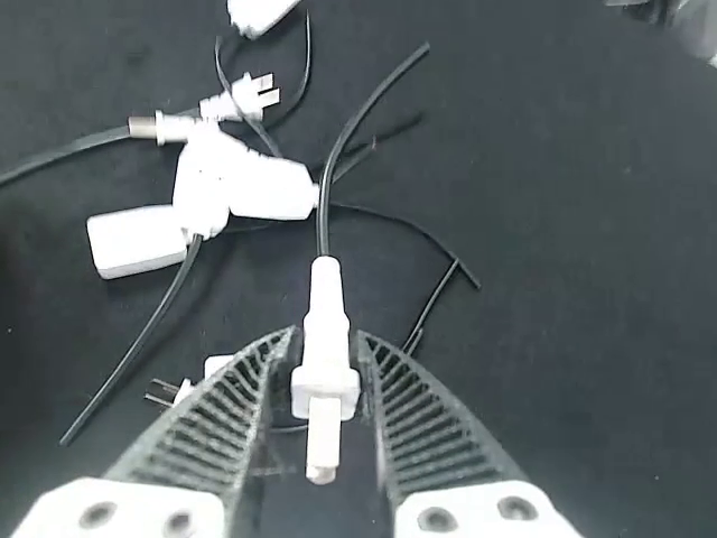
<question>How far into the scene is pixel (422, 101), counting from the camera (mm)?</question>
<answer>359 mm</answer>
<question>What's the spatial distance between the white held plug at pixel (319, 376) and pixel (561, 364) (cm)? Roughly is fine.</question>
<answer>24 cm</answer>
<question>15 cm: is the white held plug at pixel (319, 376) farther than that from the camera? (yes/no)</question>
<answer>No</answer>
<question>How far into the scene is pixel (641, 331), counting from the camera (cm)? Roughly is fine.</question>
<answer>33 cm</answer>
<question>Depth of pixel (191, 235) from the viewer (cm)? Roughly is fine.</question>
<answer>29 cm</answer>
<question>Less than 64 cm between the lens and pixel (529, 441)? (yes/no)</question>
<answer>Yes</answer>
